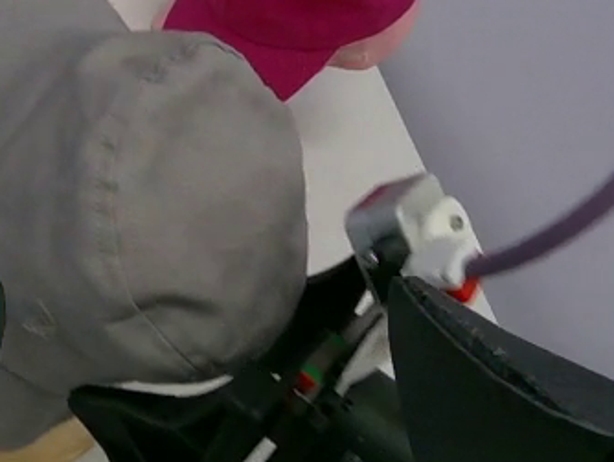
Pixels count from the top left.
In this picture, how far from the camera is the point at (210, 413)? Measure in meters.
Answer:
0.267 meters
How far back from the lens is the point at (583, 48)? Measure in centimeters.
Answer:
89.2 centimeters
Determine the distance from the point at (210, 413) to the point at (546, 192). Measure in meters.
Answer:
0.755 meters
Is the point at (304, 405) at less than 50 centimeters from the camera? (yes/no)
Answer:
yes
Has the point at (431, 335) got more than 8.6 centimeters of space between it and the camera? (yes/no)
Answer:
yes
